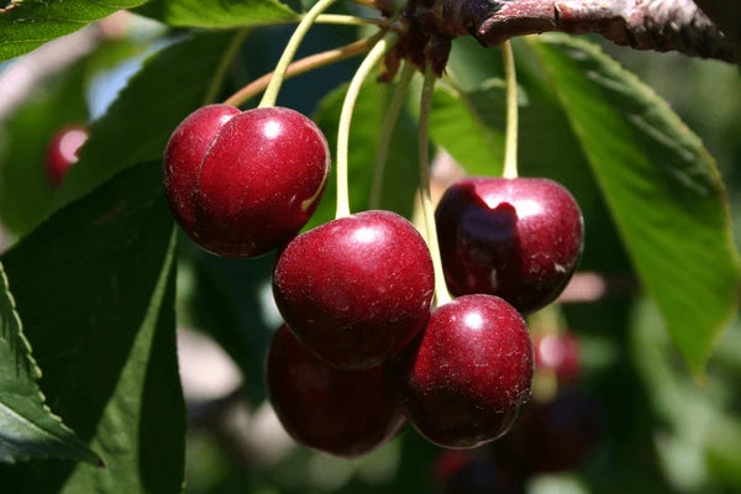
Compute the depth of the cherry at (245, 177) in camera coordinates. Spell it out.
twenty-four centimetres
Estimate how far from the lens the cherry stem at (426, 185) is. Spell it out.
twenty-six centimetres
What's the front-to-back distance from the cluster of cherries at (376, 283) to the surface at (472, 148), relative to the camera? Spell it out.
eleven centimetres
Work out how far the surface at (92, 315) is from the camera's viewpoint. Spell it out.
twenty-seven centimetres
What's the range from the camera to the surface at (77, 6)? Spell it out.
twenty-four centimetres
Tell me the distance from the viewpoint to the surface at (481, 362). Spell it out.
twenty-four centimetres
